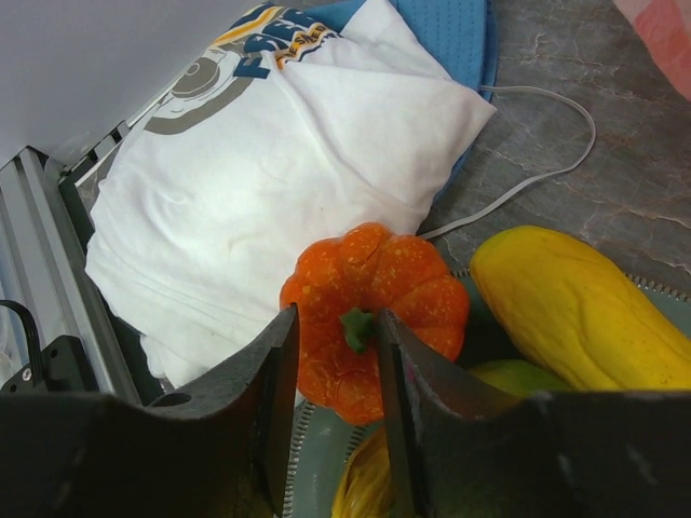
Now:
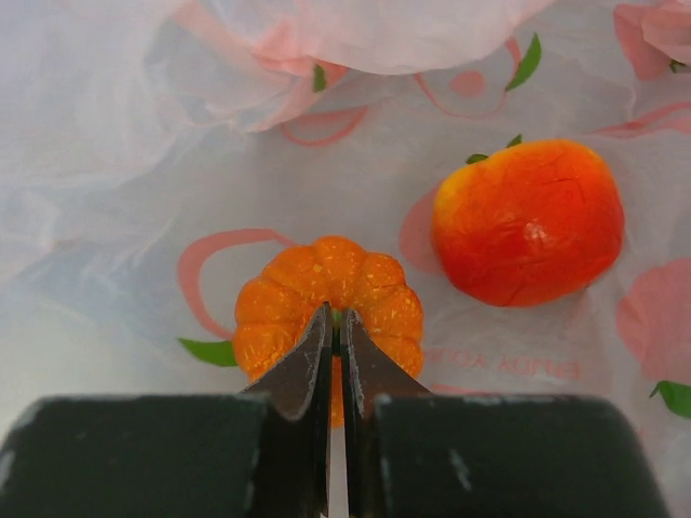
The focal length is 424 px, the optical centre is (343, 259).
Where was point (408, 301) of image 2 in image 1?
moved
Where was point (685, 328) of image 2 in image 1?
out of view
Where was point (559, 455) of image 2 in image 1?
on the gripper
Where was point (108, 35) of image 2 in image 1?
out of view
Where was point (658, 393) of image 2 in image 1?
out of view
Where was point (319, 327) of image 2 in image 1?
on the gripper
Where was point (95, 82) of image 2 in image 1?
out of view
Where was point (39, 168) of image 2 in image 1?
out of view
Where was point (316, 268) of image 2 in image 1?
moved
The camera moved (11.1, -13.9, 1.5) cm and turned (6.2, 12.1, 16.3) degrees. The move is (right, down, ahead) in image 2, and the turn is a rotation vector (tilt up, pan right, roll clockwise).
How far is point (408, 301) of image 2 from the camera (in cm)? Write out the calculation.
In image 1: it moved, so can't triangulate
Depth ≈ 16.0 cm
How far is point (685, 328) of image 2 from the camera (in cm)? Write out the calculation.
In image 1: out of view, so can't triangulate
Depth ≈ 19.3 cm
